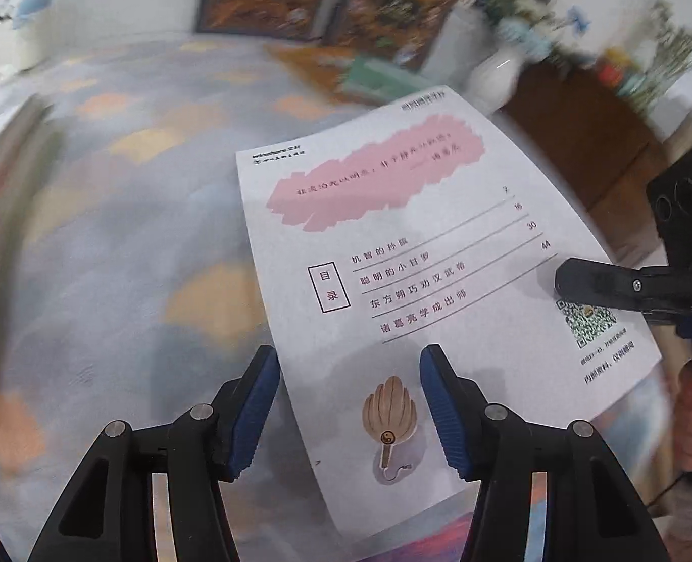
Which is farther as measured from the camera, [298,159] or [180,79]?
[180,79]

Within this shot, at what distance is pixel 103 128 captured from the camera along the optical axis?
17.8 cm

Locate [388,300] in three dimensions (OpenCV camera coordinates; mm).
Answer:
(20, 9, 146)

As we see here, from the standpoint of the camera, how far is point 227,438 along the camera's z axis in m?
0.068

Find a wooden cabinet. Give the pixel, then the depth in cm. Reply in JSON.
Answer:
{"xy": [579, 137], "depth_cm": 43.6}

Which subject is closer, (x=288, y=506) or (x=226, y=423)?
(x=226, y=423)

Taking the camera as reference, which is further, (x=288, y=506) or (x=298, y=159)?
(x=298, y=159)

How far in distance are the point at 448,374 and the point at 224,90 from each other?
318 millimetres

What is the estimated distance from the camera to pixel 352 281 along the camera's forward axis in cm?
15.0

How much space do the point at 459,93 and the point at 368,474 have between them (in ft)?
2.396

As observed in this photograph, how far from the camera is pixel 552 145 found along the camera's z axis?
0.498 m

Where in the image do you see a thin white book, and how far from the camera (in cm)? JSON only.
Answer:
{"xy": [402, 258], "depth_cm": 15.6}

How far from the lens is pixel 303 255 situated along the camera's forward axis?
156 mm

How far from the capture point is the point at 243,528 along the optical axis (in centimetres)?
9.7

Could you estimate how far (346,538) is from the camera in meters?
0.108

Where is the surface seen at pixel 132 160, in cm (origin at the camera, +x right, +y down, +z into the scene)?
(-15.6, -8.6, 17.3)

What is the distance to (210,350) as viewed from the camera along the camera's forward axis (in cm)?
13.5

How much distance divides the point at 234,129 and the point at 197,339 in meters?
0.179

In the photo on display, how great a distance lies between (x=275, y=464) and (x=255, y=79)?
0.361 metres

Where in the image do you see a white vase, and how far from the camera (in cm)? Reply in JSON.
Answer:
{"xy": [496, 79], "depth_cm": 45.3}

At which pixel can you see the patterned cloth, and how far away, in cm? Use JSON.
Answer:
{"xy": [140, 248], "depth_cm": 14.6}
